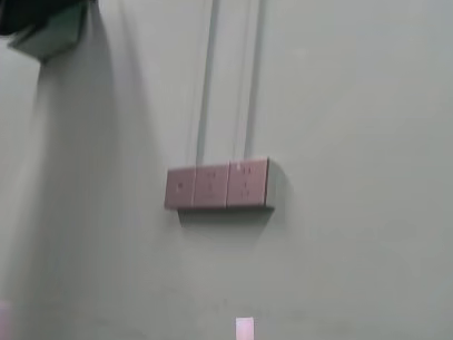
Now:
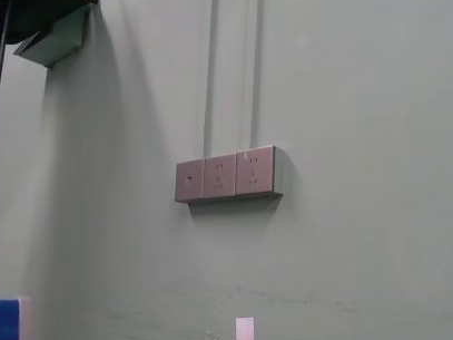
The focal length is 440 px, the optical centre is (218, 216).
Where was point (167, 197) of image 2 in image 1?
[157, 203]
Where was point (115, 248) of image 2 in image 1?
[100, 251]
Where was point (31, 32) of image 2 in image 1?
[25, 25]
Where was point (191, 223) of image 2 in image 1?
[181, 231]
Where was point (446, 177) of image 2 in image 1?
[443, 201]
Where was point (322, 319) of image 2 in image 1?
[309, 338]
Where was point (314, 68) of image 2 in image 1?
[313, 81]
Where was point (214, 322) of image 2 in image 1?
[198, 334]
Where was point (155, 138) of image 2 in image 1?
[147, 142]
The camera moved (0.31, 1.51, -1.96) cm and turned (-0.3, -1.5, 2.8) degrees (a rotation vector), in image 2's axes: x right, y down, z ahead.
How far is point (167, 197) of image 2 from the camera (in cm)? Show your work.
Match in image 1: (157, 203)
Lens distortion: small
Corrected for the turn = (157, 203) rotated by (0.3, 1.5, -2.8) degrees = (168, 203)
Parallax in y = 203 - 197 = 6 px, too small to triangulate
Depth by eye ~ 103.8 cm
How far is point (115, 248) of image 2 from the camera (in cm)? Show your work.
Match in image 1: (100, 251)
Lens distortion: small
Corrected for the turn = (100, 251) rotated by (0.3, 1.5, -2.8) degrees = (114, 254)
Parallax in y = 254 - 248 = 6 px, too small to triangulate
Depth by eye ~ 115.8 cm
